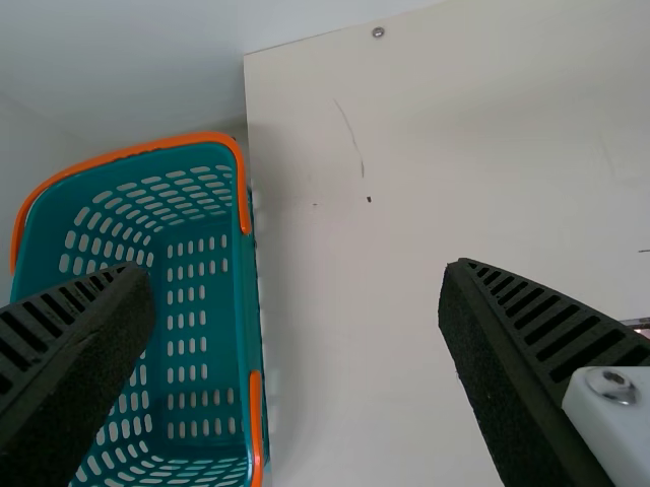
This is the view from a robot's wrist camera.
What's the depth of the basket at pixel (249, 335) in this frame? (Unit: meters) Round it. 0.35
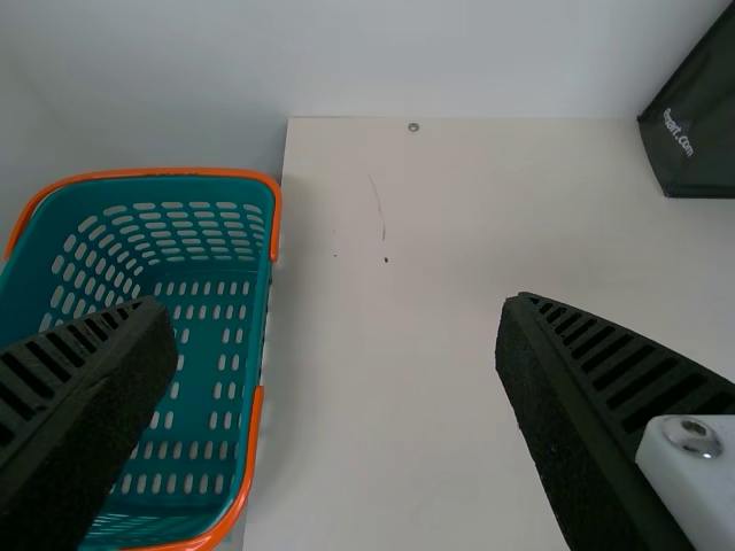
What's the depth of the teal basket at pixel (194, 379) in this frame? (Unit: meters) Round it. 0.58
